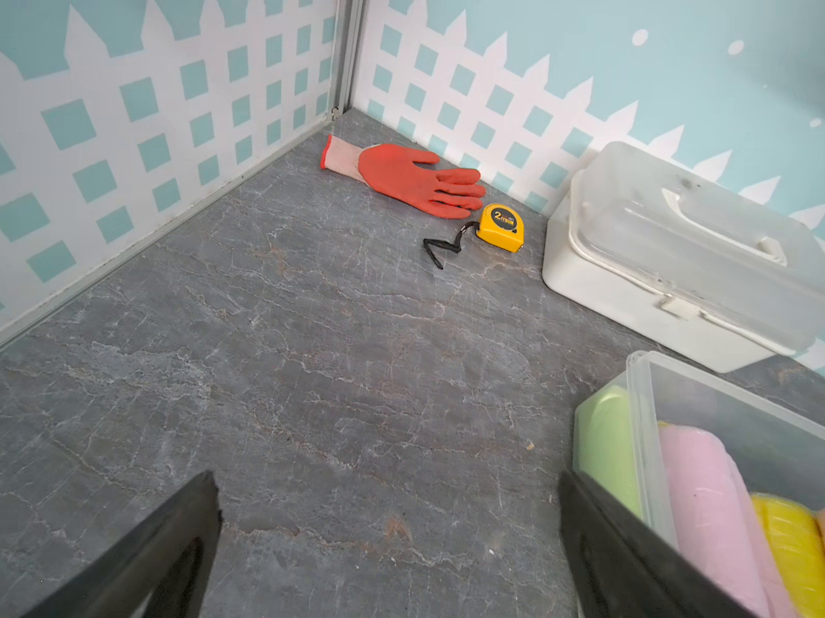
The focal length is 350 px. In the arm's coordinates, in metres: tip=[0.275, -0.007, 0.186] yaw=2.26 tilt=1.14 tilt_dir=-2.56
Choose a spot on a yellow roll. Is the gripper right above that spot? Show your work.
Yellow roll: at (787, 520)
Spot straight below the gripper: (320, 548)
Gap right in the picture ≈ 0.354 m
Gap up in the picture ≈ 0.019 m
Picture right, in the arm's axes = (cos(yaw), sin(yaw)) = (cos(2.26), sin(2.26)) = (-0.636, 0.772)
Picture up, in the arm's axes = (-sin(yaw), cos(yaw)) = (-0.772, -0.636)
Move = gap right × picture right + gap up × picture up = 0.354 × (-0.636, 0.772) + 0.019 × (-0.772, -0.636) = (-0.240, 0.261) m
Target = tip + move = (0.275, -0.007) + (-0.240, 0.261) = (0.035, 0.254) m
Length of the move = √((-0.240)² + 0.261²) = 0.355 m
Lined up (within 0.02 m)? 0.355 ≥ 0.02, so no
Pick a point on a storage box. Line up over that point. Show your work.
Storage box: at (715, 275)
Spot straight below the gripper: (320, 548)
Gap right in the picture ≈ 0.357 m
Gap up in the picture ≈ 0.212 m
Picture right, in the arm's axes = (cos(yaw), sin(yaw)) = (cos(2.26), sin(2.26)) = (-0.636, 0.772)
Picture up, in the arm's axes = (-sin(yaw), cos(yaw)) = (-0.772, -0.636)
Move = gap right × picture right + gap up × picture up = 0.357 × (-0.636, 0.772) + 0.212 × (-0.772, -0.636) = (-0.391, 0.141) m
Target = tip + move = (0.275, -0.007) + (-0.391, 0.141) = (-0.116, 0.134) m
Length of the move = √((-0.391)² + 0.141²) = 0.416 m
Lined up to begin with (within 0.02 m)? 0.416 ≥ 0.02, so no
